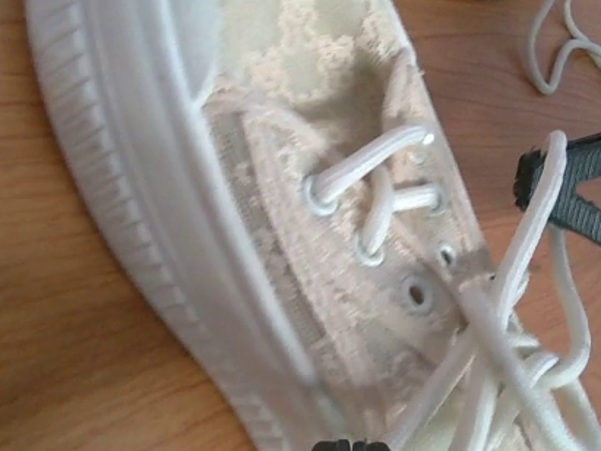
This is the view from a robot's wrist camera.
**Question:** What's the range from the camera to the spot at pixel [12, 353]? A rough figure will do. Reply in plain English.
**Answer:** It's 123 mm away.

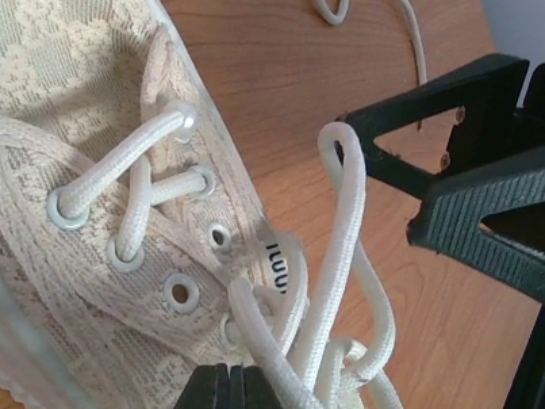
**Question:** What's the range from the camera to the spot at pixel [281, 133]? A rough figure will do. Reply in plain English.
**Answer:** It's 255 mm away.

